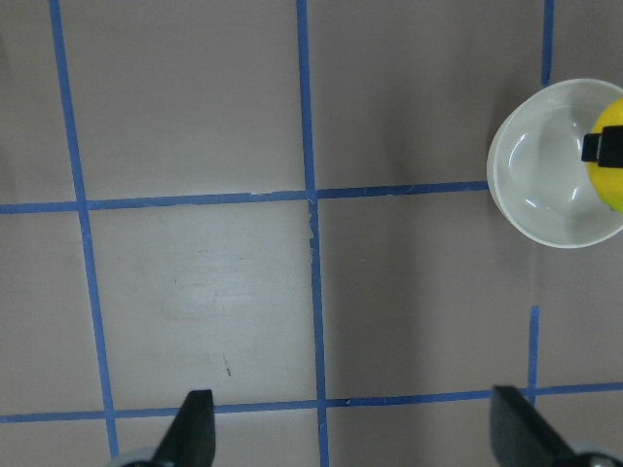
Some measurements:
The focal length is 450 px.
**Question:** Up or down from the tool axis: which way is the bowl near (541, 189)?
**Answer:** up

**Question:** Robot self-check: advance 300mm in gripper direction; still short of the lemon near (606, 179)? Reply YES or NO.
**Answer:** NO

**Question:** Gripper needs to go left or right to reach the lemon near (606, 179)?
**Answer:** right

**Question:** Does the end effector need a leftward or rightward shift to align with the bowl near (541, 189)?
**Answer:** right

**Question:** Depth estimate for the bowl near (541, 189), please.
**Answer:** ~469mm

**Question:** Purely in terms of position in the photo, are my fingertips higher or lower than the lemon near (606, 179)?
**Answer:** lower

